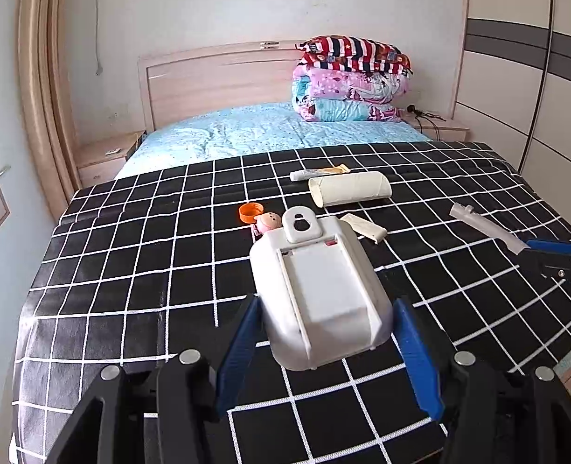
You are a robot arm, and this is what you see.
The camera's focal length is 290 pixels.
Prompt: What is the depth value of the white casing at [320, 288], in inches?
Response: The camera is 4.3 inches from the white casing at [320, 288].

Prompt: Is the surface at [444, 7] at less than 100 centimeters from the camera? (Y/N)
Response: N.

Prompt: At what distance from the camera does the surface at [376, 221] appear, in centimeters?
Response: Its depth is about 34.3 centimeters.

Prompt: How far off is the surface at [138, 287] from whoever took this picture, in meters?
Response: Roughly 0.273 meters.

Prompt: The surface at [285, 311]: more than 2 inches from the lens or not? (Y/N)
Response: Y.

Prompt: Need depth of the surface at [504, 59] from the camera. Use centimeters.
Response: I'd say 130.3 centimeters.

